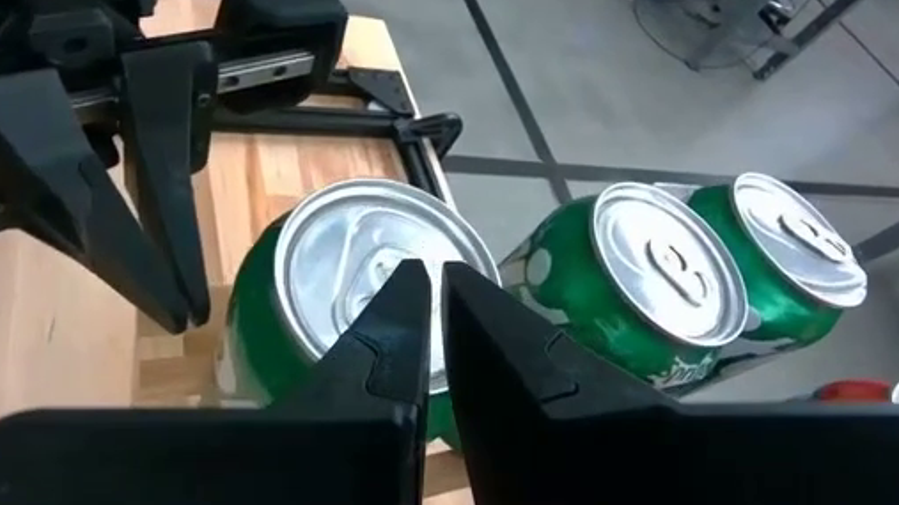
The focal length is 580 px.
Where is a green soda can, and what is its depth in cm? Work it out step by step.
Pixel: (804, 273)
Opposite edges: (766, 176), (795, 347)
Span in the image = sqrt((795 - 766)^2 + (347 - 176)^2) = 173 px
Actual span: about 6.2 cm
Depth = focal length * actual span / span in the image = 580 * 6.2 / 173 = 20.8 cm
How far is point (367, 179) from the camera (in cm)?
14.2
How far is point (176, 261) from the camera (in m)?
0.153
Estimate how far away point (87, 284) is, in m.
0.387
